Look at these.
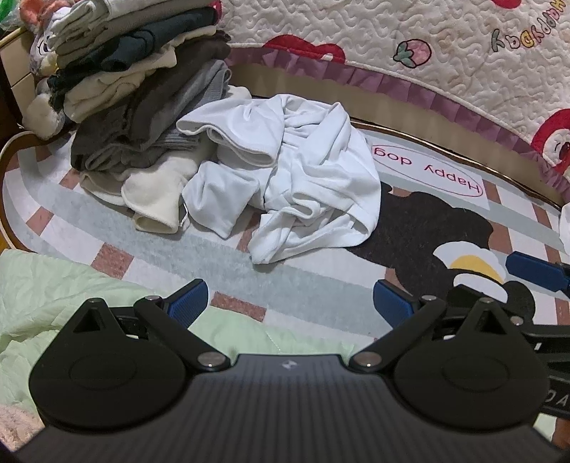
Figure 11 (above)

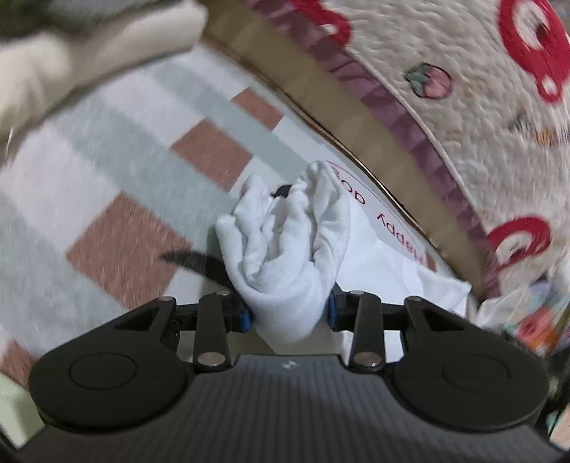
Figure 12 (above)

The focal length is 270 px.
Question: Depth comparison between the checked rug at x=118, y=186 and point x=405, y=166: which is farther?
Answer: Point x=405, y=166

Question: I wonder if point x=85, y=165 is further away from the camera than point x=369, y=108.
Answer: No

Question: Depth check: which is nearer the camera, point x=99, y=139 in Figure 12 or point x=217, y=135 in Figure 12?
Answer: Point x=99, y=139 in Figure 12

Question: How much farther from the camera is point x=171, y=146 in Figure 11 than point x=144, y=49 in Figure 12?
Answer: 15.0 cm

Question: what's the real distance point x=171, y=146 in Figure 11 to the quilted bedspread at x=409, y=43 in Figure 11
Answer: Around 47.8 cm

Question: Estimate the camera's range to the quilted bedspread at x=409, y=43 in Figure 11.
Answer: Around 39.2 cm

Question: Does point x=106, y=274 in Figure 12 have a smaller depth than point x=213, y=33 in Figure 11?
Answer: Yes

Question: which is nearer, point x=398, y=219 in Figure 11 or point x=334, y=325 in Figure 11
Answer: Point x=334, y=325 in Figure 11

